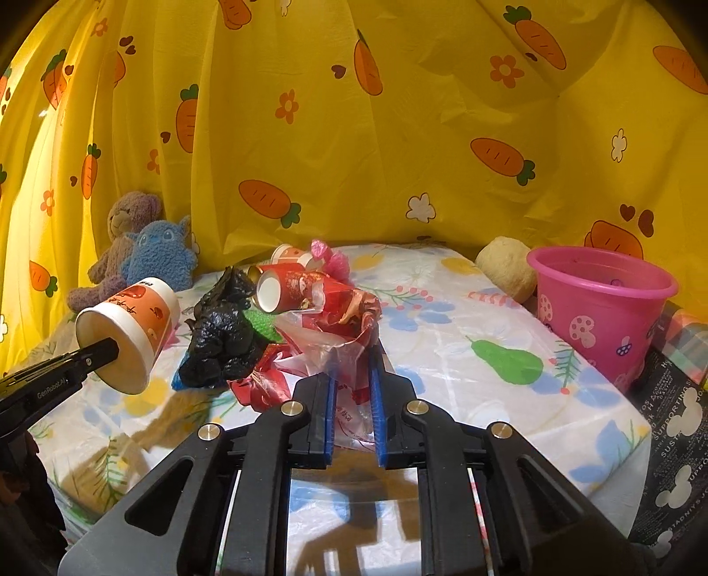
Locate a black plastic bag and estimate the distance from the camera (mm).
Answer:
(222, 336), 241 mm

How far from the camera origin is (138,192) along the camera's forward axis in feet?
1.869

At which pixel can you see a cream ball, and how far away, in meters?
(503, 265), 0.464 meters

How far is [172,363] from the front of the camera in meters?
0.285

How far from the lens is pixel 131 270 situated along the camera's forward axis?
467 millimetres

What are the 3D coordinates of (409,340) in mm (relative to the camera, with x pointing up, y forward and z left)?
(-57, 298, -64)

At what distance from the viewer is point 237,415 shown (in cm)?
20.9

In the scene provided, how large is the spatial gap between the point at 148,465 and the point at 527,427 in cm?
30.6

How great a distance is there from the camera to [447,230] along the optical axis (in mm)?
550

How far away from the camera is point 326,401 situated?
0.285 ft

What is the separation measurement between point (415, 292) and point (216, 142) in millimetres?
505

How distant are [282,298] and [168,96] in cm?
61.0

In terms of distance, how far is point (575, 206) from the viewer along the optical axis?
1.485 ft

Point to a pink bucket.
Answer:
(602,301)

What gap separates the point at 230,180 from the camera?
21.64 inches

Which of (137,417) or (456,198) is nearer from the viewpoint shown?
(137,417)

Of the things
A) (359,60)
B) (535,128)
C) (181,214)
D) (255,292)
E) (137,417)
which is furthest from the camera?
(181,214)

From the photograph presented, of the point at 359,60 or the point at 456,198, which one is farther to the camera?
the point at 456,198

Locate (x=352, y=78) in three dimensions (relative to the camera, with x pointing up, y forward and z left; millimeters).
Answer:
(392, 396, 0)

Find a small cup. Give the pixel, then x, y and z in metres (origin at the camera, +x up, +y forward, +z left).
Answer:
(291,255), at (0.062, 0.484, 0.108)

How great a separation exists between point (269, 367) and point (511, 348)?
0.246m

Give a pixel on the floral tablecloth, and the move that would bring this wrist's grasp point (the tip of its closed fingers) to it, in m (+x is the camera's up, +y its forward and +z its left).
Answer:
(487,398), offset (-0.056, 0.069, -0.114)
